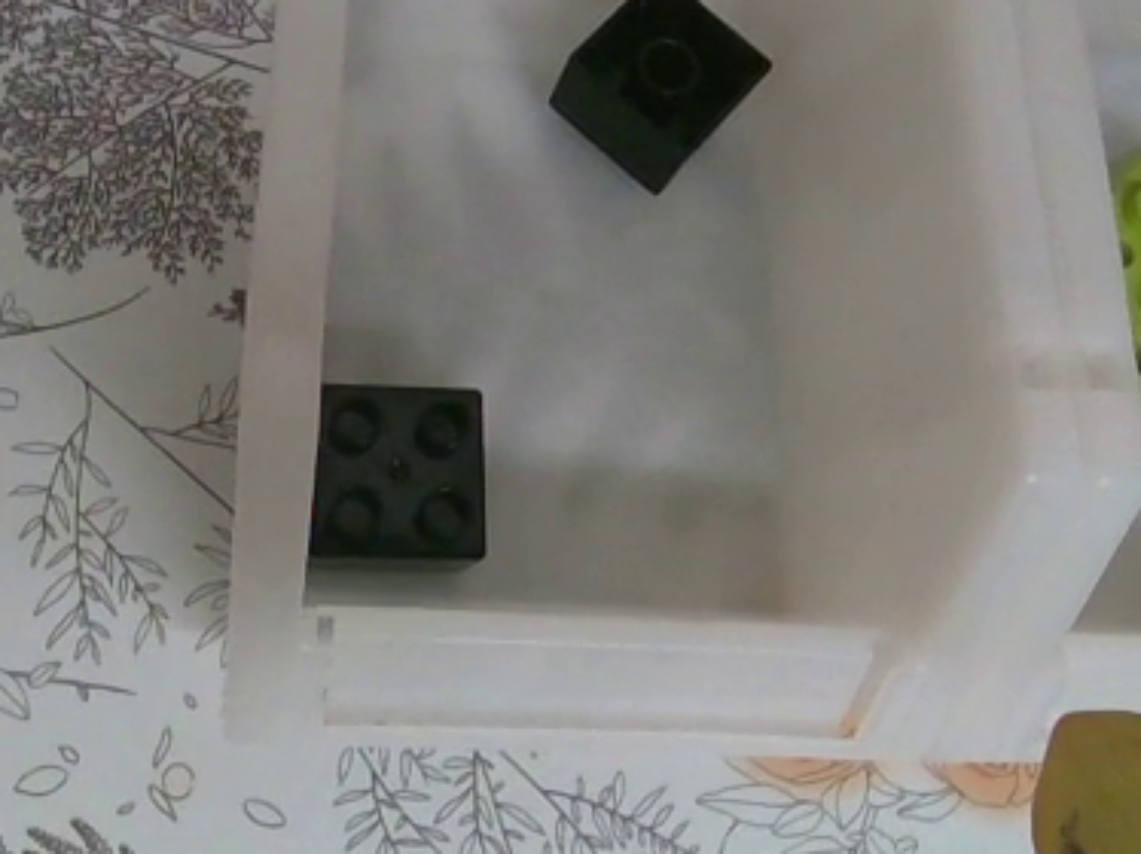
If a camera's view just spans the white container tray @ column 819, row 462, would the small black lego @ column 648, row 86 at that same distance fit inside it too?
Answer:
Yes.
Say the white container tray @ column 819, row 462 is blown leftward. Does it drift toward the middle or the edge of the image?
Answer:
The middle.
